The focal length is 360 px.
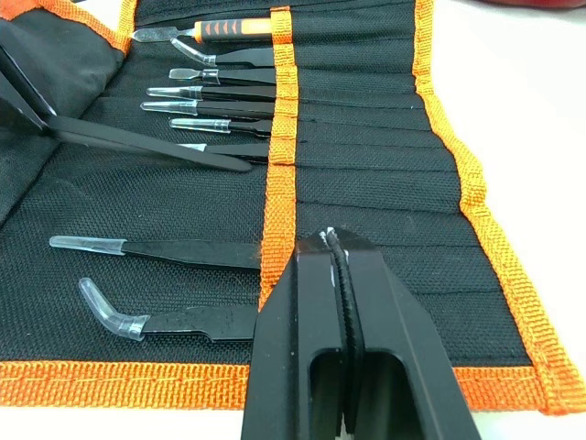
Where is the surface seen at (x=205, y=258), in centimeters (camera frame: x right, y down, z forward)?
(-2.6, 1.2, 10.7)

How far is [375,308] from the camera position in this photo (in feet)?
0.21

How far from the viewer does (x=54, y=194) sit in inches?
4.87

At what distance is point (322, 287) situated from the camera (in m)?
0.07

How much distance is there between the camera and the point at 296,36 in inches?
7.03

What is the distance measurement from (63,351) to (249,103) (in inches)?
4.54

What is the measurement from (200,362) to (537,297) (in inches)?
3.60

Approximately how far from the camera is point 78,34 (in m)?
0.17

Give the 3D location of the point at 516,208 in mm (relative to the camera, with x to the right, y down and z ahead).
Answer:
(73, -3, 117)

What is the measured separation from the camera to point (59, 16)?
178mm

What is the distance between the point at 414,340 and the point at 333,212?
65 millimetres

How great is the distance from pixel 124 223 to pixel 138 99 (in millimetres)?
75

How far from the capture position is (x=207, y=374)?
0.09 metres

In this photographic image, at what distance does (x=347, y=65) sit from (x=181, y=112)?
8.3 cm

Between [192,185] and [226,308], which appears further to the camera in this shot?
[192,185]

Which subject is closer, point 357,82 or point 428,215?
point 428,215

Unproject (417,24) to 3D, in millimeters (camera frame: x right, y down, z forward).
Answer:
(64, -99, 183)

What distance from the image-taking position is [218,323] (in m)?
0.10

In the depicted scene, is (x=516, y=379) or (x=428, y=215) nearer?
(x=516, y=379)

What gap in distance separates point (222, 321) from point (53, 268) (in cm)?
5.4

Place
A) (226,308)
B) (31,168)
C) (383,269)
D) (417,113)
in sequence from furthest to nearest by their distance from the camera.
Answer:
(417,113) > (31,168) > (226,308) > (383,269)

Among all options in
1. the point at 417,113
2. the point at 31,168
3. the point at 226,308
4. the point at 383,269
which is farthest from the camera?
the point at 417,113

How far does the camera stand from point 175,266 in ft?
0.35
